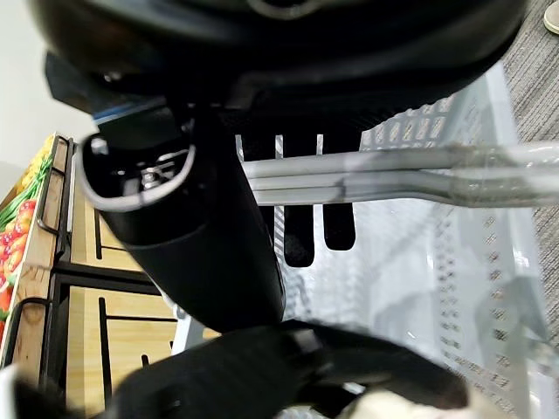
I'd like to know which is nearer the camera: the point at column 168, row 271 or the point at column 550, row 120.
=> The point at column 168, row 271 is closest.
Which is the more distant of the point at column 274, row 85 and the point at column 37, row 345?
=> That's the point at column 37, row 345.
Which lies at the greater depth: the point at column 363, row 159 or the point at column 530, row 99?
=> Probably the point at column 530, row 99.
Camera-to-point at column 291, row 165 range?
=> About 4 in.
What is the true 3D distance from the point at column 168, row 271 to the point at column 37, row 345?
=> approx 29 in
